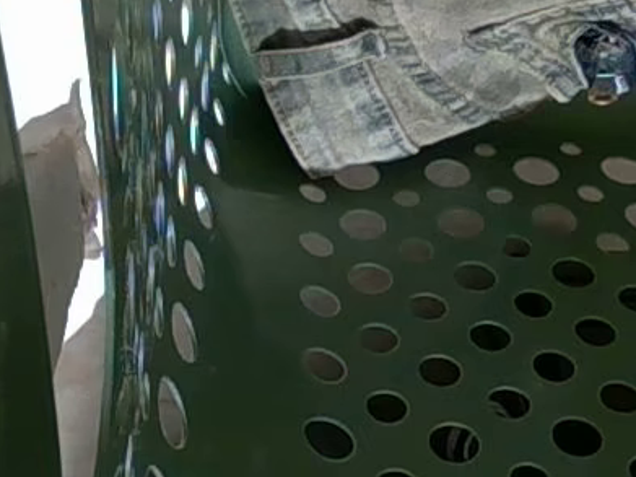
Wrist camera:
- Estimate how far the surface at x=311, y=399 lies from the surface at x=589, y=316 in the physical scene. I need it in cm. Leave out the unit.
= 9
- Can you estimate how far the surface at x=199, y=358 is from the surface at x=197, y=448 (cm)? Leave out the unit.
= 3
- Is it the surface at x=199, y=358 or the surface at x=365, y=132 that's farther from the camera?
= surface at x=365, y=132
- What distance is the surface at x=233, y=324 from the camera at (cm)? Leave out the unit.
= 30
